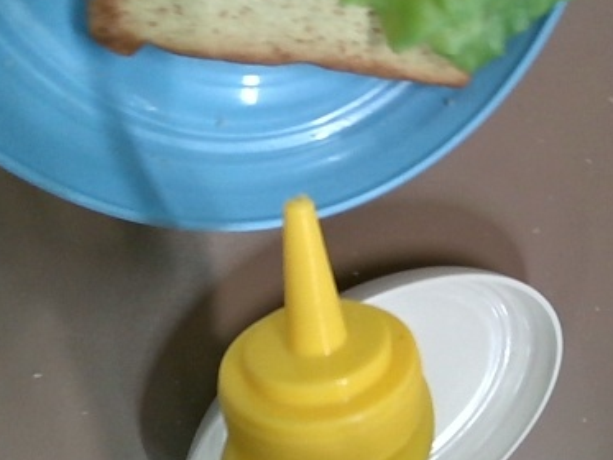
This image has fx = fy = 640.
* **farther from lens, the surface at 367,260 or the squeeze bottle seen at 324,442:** The surface at 367,260.
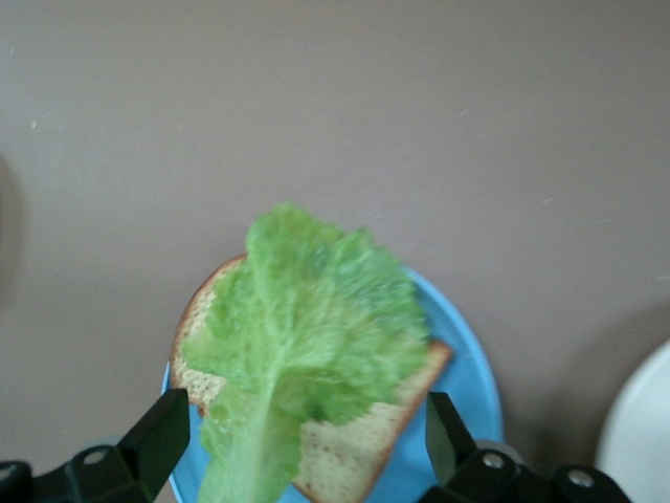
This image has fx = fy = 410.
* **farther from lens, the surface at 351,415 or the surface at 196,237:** The surface at 196,237.
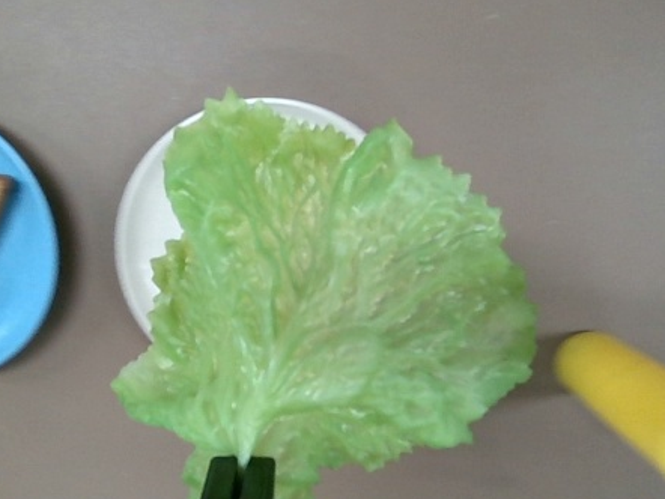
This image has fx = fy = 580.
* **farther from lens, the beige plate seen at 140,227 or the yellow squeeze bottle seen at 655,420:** The beige plate.
